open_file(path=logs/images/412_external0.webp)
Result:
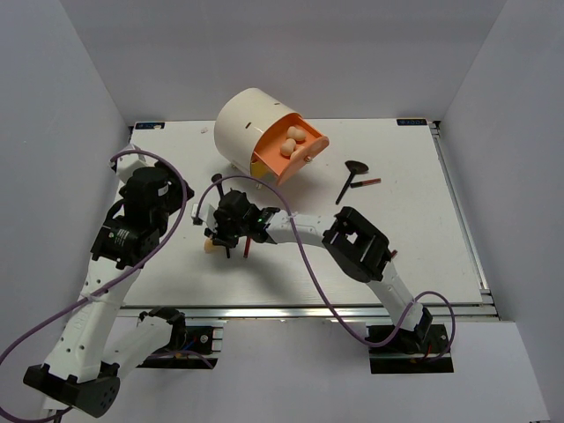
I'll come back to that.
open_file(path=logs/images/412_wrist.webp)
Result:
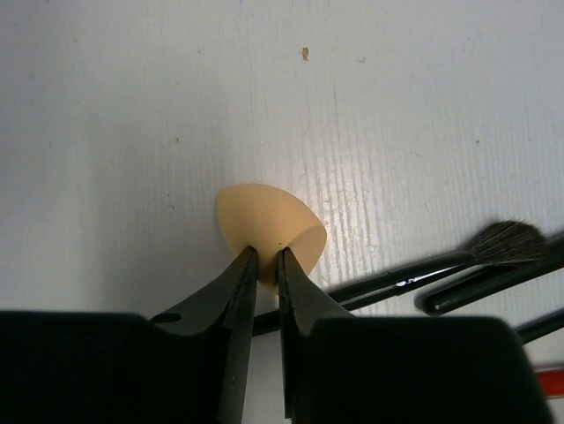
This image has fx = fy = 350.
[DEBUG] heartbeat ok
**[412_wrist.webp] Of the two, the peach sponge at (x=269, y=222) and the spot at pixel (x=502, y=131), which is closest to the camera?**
The peach sponge at (x=269, y=222)

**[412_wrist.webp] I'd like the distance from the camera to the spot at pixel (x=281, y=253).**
About 0.137 meters

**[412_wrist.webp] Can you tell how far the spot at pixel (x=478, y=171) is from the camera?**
About 0.179 meters

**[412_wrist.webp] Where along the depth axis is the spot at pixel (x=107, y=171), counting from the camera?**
About 0.170 meters

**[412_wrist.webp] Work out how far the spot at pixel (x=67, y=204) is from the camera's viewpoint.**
About 0.168 meters

